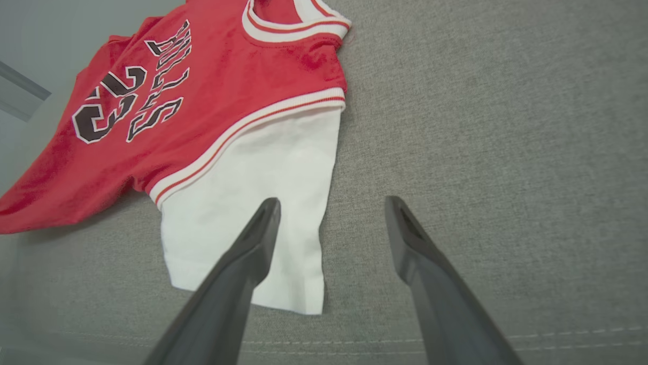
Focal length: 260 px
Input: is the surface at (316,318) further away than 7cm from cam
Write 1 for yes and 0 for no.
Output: 1
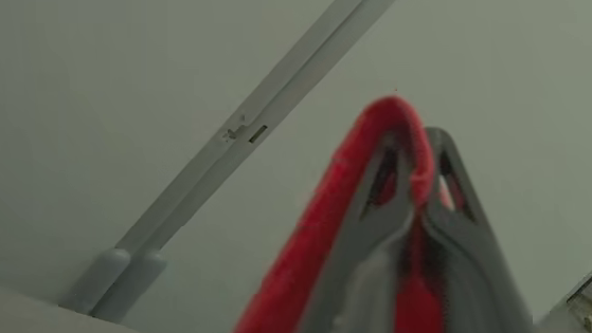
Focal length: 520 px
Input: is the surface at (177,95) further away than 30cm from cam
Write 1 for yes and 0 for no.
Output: 1
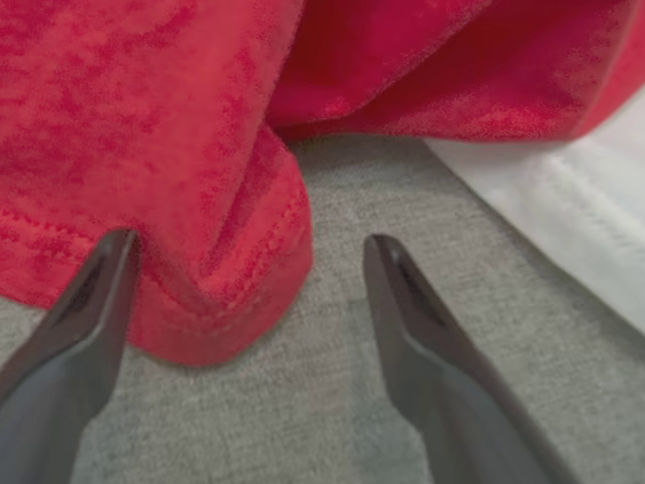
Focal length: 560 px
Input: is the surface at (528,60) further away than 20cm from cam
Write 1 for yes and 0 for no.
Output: 0
